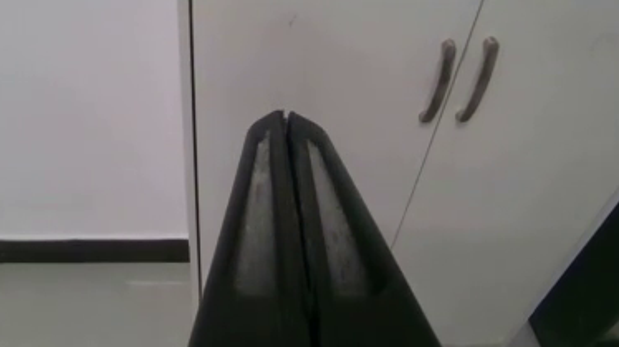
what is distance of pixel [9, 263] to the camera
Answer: 98.0 centimetres or so.
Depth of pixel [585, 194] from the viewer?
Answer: Roughly 63.9 centimetres from the viewpoint.
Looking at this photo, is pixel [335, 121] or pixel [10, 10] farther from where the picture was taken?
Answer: That would be pixel [10, 10].
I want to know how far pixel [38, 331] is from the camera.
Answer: Estimated at 91.4 centimetres.
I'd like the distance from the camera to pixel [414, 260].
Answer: Estimated at 69.3 centimetres.
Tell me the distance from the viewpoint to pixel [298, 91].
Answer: 46.9 centimetres.
